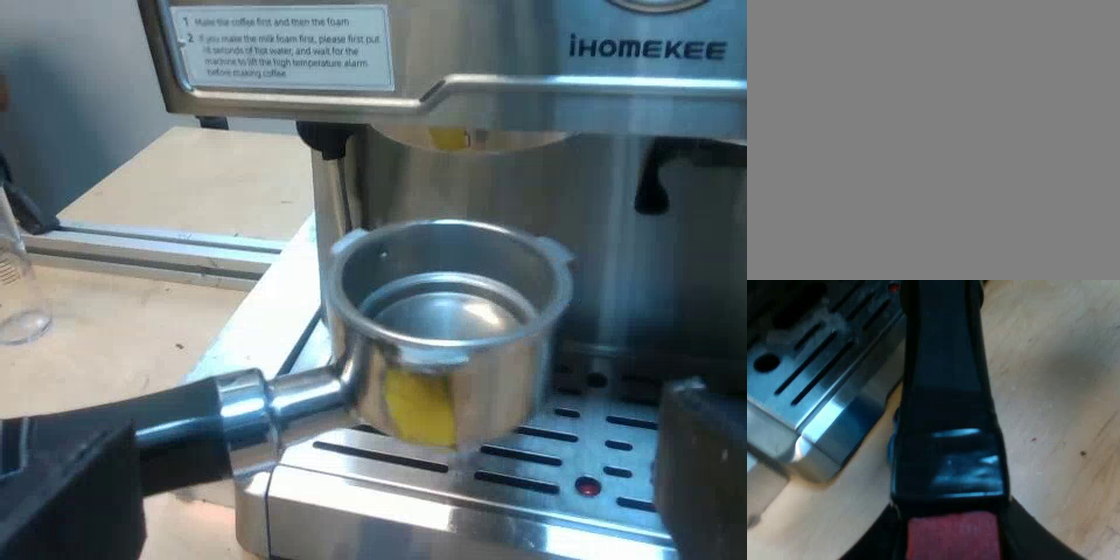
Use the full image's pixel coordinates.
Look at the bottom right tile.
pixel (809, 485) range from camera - 277 mm
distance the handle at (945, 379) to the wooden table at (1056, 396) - 240 mm
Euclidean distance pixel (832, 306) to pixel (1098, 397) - 231 mm
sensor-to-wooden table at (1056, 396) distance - 303 mm
